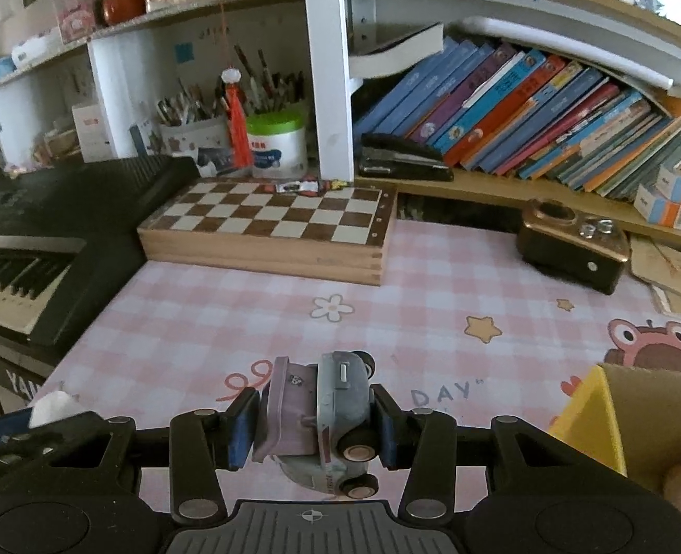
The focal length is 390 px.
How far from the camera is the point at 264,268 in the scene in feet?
1.296

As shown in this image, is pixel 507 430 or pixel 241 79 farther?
pixel 241 79

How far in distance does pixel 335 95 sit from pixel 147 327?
1.057ft

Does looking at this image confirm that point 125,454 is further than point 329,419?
No

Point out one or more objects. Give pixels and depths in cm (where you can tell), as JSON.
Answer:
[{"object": "white plug", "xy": [51, 407]}, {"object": "black keyboard", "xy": [16, 249], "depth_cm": 44.9}, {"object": "small dark speaker", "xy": [573, 249], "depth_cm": 35.7}, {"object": "wooden chessboard box", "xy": [271, 228], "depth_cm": 38.6}, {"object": "yellow cardboard box", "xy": [626, 420], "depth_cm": 15.7}]

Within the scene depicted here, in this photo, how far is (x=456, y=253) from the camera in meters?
0.423

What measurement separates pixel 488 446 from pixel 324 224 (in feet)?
1.068

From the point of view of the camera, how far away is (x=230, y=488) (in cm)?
21.7

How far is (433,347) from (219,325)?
0.623 ft

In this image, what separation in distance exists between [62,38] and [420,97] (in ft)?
2.035

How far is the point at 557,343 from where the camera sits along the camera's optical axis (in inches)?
12.28

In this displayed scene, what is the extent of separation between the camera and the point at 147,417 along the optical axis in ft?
0.851

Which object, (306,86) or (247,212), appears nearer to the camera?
(247,212)

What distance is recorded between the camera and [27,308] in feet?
1.138

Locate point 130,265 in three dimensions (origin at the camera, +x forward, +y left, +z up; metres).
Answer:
(0.408, 0.244, 0.016)

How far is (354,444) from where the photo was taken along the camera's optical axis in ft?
0.333

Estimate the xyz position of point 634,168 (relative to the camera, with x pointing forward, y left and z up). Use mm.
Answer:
(436, -434, 166)

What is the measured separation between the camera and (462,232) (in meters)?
0.460
